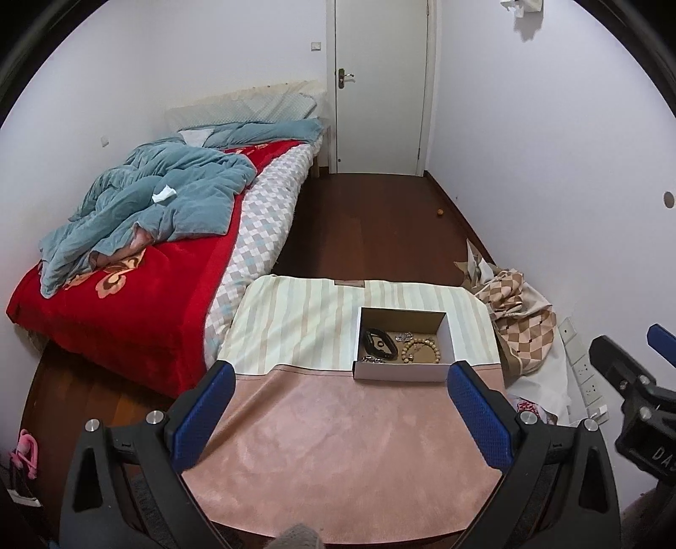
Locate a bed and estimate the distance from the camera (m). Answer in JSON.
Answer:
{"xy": [140, 270], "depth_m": 0.598}

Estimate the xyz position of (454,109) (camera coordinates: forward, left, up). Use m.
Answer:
(1.454, -0.855, 1.313)

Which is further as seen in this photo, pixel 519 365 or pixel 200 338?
pixel 519 365

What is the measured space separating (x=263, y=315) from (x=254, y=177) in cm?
72.3

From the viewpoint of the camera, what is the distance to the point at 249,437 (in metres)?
0.37

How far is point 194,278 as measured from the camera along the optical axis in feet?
1.85

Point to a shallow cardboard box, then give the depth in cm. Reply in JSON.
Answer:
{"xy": [402, 373], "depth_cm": 42.4}

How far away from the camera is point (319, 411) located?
1.351 ft

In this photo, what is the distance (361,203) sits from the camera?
1889 millimetres

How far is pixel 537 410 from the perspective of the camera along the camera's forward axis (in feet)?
1.90

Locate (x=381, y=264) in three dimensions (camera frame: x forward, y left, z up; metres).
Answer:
(1.377, -0.226, 0.115)

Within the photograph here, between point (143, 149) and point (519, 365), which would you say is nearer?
point (519, 365)

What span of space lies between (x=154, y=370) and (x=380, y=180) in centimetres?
226.4

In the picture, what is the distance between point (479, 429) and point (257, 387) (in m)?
0.41

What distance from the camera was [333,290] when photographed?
61.1cm

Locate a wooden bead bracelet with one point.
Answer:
(420, 351)

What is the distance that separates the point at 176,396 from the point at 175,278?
347mm

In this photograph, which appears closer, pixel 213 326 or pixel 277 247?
pixel 213 326

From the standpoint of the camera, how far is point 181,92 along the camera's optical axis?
1549 millimetres

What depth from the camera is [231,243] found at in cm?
69.7

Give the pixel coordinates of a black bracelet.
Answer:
[380,344]
